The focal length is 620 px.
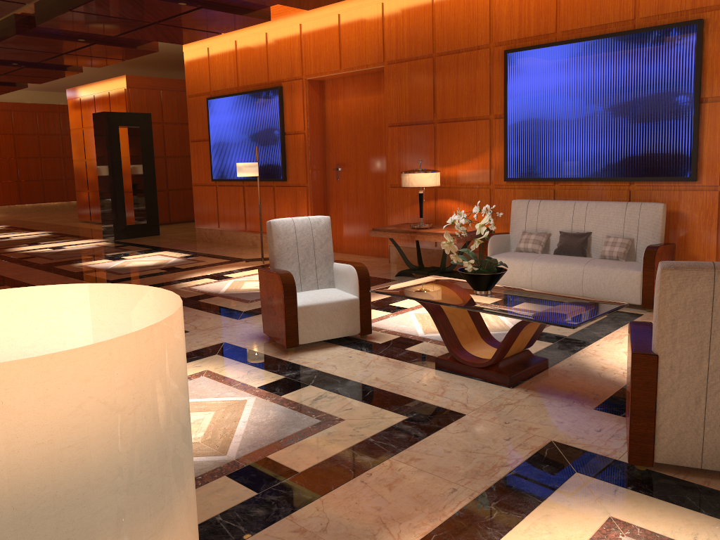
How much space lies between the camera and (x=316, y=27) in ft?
29.3

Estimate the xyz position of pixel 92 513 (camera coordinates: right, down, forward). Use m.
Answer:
(-0.22, 0.22, 0.52)

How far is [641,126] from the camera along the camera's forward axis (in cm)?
604

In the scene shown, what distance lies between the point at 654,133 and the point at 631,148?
0.26m

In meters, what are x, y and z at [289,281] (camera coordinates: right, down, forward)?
(-0.52, 0.27, 4.61)

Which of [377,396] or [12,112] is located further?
[12,112]

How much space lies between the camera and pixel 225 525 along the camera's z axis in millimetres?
2460

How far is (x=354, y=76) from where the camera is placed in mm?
9059

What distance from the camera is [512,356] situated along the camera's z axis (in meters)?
4.07

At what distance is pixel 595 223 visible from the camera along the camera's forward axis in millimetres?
6200

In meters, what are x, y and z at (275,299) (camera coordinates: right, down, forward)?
(-0.64, 0.41, 4.73)

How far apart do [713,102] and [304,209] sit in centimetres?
569

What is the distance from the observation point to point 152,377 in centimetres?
56

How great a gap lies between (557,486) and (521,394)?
3.52 feet

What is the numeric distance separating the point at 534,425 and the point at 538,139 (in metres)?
4.20

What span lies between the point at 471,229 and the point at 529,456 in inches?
169

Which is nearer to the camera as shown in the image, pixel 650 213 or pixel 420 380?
pixel 420 380

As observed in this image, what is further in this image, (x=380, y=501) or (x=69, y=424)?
(x=380, y=501)

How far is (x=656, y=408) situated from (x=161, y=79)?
47.1 ft

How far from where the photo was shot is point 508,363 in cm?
401

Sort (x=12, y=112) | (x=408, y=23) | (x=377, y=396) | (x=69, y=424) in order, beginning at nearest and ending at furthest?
(x=69, y=424), (x=377, y=396), (x=408, y=23), (x=12, y=112)

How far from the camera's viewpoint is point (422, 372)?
13.6 ft

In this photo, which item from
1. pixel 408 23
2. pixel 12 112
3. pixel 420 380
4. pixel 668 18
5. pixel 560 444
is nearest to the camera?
pixel 560 444
